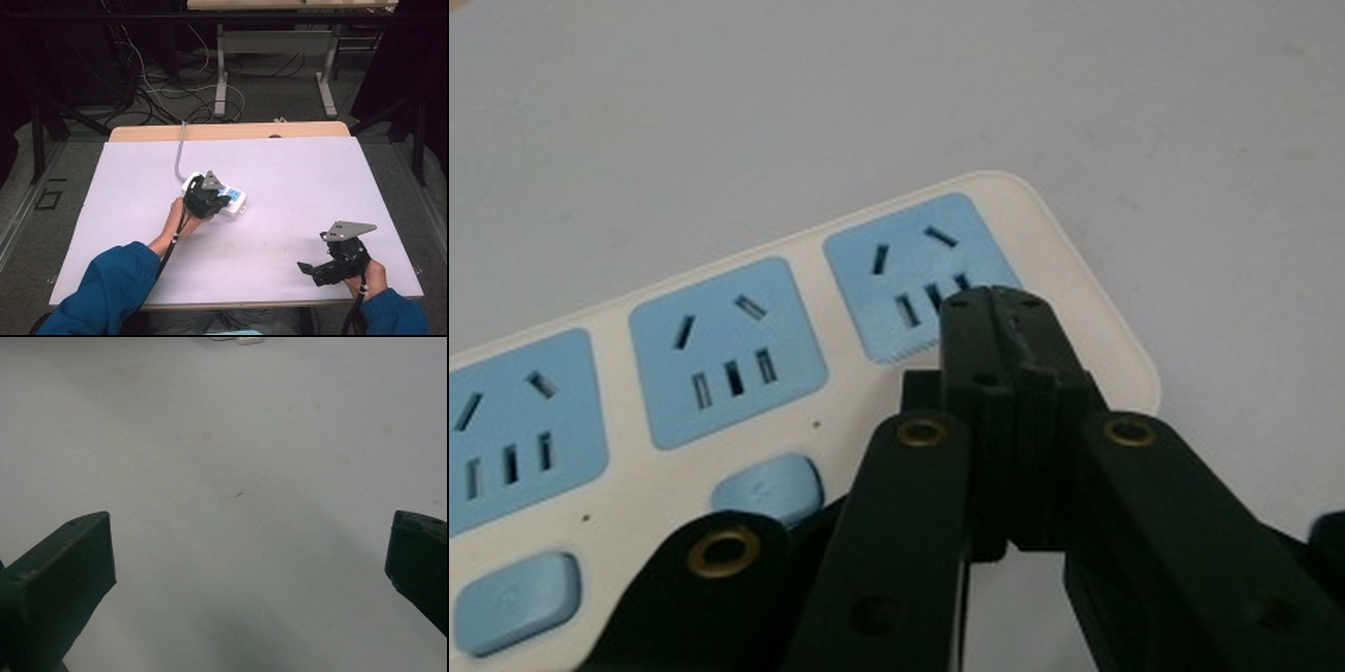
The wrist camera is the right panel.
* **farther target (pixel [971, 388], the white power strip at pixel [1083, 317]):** The white power strip at pixel [1083, 317]
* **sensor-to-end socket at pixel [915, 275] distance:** 128 millimetres
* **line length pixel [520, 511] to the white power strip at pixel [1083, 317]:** 109 millimetres
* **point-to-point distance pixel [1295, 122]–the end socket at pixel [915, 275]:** 130 millimetres
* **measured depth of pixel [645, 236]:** 175 millimetres
